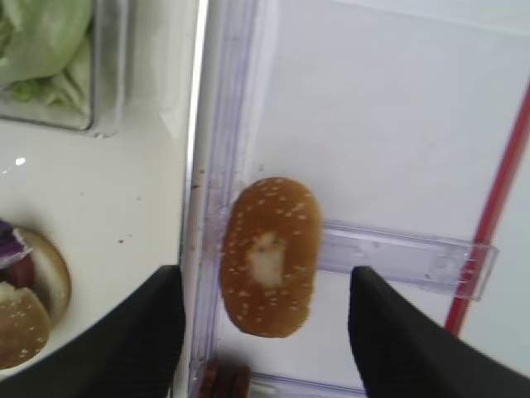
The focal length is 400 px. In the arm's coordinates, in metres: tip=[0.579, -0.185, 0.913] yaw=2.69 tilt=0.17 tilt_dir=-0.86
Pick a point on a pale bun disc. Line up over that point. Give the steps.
Pale bun disc: at (271, 245)
Going straight down, the gripper lands at: (291, 204)
Offset right in the image ≈ -0.009 m
Offset up in the image ≈ -0.019 m
Image right, in the arm's axes = (cos(yaw), sin(yaw)) = (cos(2.69), sin(2.69)) = (-0.900, 0.436)
Image up, in the arm's axes = (-sin(yaw), cos(yaw)) = (-0.436, -0.900)
Move = offset right × image right + offset up × image up = -0.009 × (-0.900, 0.436) + (-0.019) × (-0.436, -0.900) = (0.016, 0.013) m
New position = tip + move = (0.579, -0.185) + (0.016, 0.013) = (0.595, -0.172) m
Distance to move = √(0.016² + 0.013²) = 0.021 m
Lined up already (within 0.02 m)? 0.021 ≥ 0.02, so no
